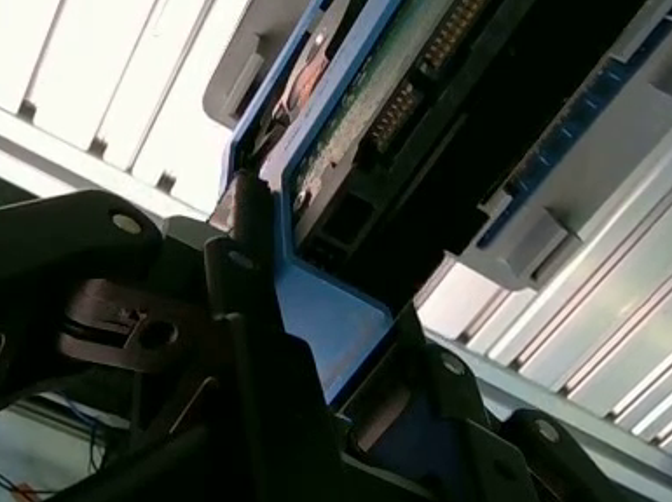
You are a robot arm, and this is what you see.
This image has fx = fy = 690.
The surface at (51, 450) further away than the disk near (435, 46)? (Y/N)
Y.
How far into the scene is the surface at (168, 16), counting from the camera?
0.330 meters.
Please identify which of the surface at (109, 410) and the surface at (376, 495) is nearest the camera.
The surface at (376, 495).
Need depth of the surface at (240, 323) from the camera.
0.094 meters.
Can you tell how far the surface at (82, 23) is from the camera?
0.329 meters.
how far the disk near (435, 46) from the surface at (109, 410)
1.187 meters.
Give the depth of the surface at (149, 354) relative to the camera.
0.105 meters.
